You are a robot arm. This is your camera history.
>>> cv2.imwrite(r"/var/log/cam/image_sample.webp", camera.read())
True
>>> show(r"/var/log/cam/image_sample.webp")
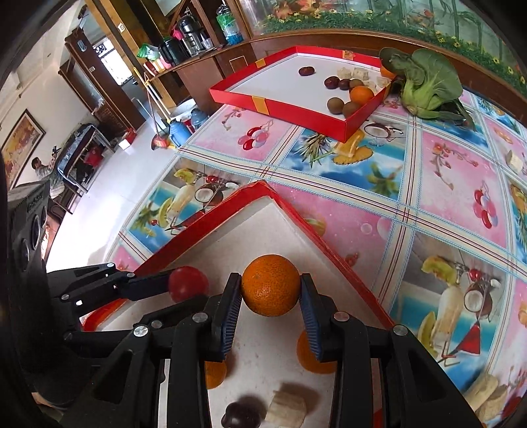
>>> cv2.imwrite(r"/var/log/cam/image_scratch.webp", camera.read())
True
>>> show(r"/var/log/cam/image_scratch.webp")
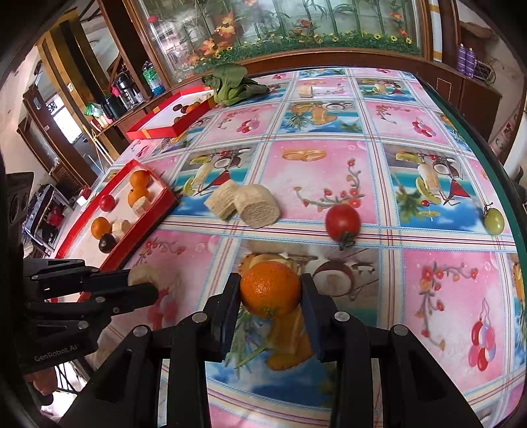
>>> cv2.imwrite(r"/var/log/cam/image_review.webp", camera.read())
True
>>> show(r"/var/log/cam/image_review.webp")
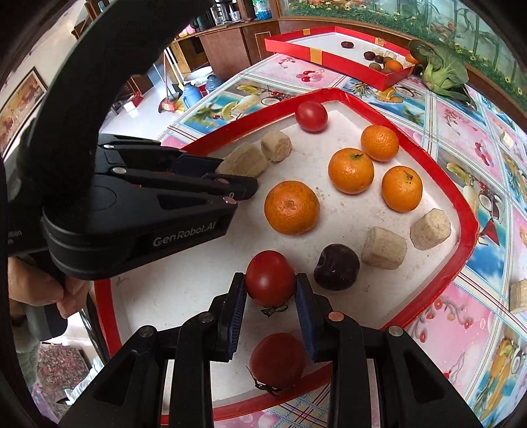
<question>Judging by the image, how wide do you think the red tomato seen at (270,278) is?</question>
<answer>2.8 centimeters</answer>
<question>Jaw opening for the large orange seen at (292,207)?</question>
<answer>3.6 centimeters</answer>
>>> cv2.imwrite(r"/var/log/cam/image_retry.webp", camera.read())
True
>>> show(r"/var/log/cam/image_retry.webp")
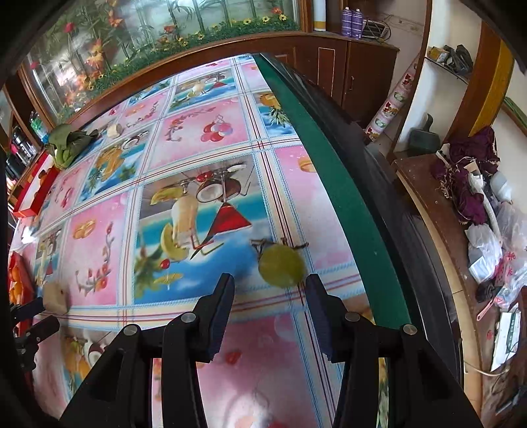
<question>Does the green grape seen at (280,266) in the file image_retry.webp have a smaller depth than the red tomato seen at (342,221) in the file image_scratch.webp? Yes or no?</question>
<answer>yes</answer>
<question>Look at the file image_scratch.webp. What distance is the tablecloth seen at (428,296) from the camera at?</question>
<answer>11.4 centimeters</answer>
